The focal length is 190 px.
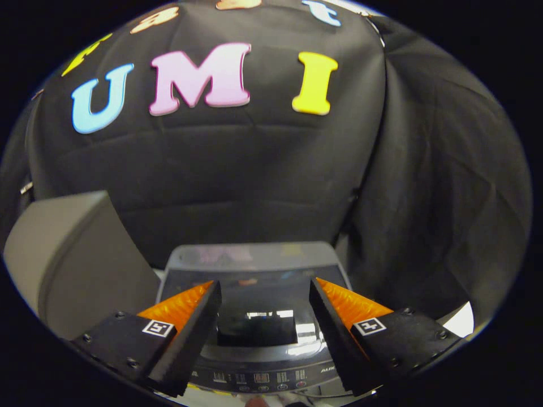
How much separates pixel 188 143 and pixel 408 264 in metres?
0.98

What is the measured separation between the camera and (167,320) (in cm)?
7.3

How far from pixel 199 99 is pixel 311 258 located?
0.63 m

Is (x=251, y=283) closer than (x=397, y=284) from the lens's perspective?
Yes

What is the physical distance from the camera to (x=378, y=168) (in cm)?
70.1

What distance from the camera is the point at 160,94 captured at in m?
0.44

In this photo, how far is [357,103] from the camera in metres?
0.59

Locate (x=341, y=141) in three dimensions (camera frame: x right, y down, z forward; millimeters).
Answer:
(285, -291, 674)

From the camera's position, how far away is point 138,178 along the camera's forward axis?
57.3 cm

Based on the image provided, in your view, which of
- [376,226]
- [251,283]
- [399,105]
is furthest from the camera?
[376,226]

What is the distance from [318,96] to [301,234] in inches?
27.96

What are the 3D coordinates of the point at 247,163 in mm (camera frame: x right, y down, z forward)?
(-86, -168, 650)

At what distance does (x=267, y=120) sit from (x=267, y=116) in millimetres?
19

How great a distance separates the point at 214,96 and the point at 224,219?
54.8 cm

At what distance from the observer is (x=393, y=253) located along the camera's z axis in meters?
0.64

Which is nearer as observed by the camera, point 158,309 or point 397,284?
point 158,309

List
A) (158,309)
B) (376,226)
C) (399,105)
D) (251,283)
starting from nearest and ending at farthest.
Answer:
(158,309), (251,283), (399,105), (376,226)

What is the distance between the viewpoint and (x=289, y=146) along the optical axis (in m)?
0.65

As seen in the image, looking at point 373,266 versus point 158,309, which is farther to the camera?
point 373,266

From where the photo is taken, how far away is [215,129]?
0.56m

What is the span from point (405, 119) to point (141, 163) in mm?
1038

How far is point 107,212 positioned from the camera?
21.1cm

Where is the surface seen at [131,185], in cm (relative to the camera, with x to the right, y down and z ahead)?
(-55.0, -8.8, 57.7)
